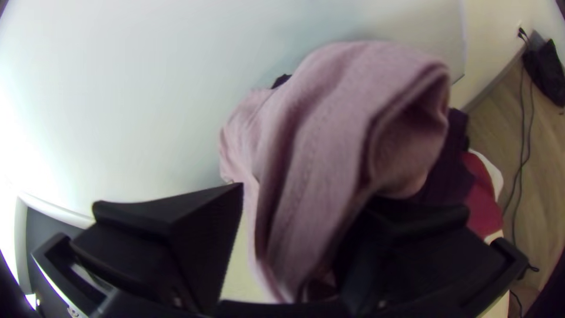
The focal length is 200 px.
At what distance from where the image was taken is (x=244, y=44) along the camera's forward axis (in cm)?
30.8

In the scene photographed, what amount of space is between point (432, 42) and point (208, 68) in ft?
1.682

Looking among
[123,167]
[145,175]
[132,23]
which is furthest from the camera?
[145,175]

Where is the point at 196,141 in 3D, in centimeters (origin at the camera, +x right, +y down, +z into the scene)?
(-21.4, 1.6, 47.2)

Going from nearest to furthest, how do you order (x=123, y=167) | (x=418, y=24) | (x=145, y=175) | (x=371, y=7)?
1. (x=371, y=7)
2. (x=418, y=24)
3. (x=123, y=167)
4. (x=145, y=175)

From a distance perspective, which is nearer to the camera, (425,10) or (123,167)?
(425,10)

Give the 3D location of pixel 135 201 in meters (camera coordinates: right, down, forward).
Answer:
(-0.643, 0.288, 0.675)

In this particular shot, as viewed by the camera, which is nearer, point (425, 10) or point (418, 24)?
point (425, 10)

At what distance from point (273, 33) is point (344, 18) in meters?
0.126

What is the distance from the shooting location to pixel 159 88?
325mm

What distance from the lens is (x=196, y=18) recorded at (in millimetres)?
248

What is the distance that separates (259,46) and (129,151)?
0.437 meters

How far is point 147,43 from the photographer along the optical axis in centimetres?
24.9

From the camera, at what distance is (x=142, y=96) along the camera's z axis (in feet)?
1.065

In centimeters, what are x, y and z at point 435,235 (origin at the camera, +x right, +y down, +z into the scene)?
(4.2, 2.7, 3.8)

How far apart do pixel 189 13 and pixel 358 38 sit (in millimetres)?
300

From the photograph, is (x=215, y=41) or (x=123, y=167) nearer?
(x=215, y=41)

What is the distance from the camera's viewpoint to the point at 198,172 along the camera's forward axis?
58.4 cm

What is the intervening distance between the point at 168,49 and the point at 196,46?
49 millimetres

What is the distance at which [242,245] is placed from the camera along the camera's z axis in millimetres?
432

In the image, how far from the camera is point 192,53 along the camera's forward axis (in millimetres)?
294

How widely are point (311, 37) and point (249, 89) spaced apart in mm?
156

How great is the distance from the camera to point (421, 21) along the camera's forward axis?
0.309 m
